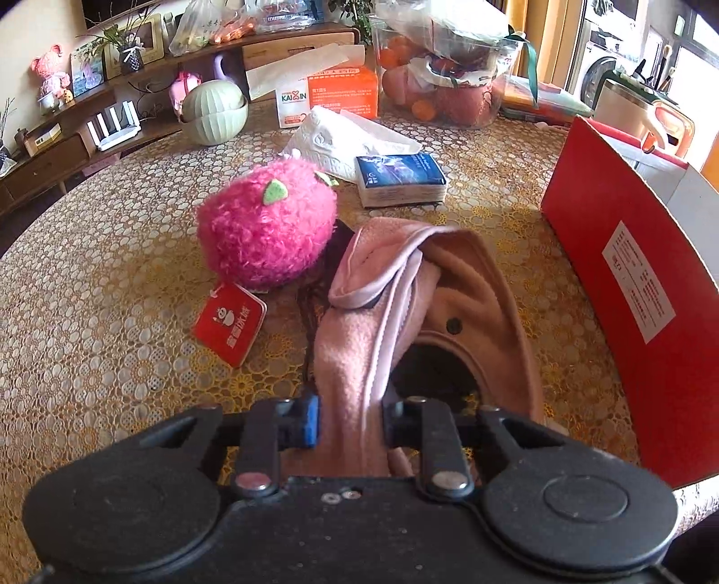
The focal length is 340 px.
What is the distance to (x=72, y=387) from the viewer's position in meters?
0.18

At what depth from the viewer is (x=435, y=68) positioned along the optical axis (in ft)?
1.12

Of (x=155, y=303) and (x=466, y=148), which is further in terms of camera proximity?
(x=466, y=148)

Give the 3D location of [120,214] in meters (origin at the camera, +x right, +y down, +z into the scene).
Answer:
(-0.260, -0.102, 0.299)

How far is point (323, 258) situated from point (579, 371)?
0.20 meters

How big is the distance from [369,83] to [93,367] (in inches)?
16.42

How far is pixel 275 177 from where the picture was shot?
0.17 metres

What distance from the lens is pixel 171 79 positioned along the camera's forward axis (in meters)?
1.18

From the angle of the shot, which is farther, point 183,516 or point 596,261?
point 596,261

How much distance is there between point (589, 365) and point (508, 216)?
15.6 centimetres

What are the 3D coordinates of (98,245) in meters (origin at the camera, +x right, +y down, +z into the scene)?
(-0.265, -0.063, 0.271)

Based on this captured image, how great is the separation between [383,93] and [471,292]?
361 mm

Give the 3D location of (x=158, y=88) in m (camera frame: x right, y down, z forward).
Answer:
(-0.995, -1.113, 1.230)

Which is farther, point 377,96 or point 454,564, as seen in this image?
point 377,96

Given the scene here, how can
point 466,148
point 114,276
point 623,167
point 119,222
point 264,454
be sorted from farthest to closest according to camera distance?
point 466,148 → point 119,222 → point 114,276 → point 623,167 → point 264,454

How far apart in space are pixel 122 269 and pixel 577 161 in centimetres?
40.0

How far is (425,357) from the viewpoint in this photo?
188 mm

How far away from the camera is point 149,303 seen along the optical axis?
0.743ft

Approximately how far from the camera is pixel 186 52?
0.97 m

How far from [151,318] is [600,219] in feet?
1.13

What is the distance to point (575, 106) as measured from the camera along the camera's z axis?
0.41 m

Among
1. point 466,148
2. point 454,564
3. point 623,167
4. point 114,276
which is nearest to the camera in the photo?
point 454,564

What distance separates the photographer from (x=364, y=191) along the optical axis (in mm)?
268
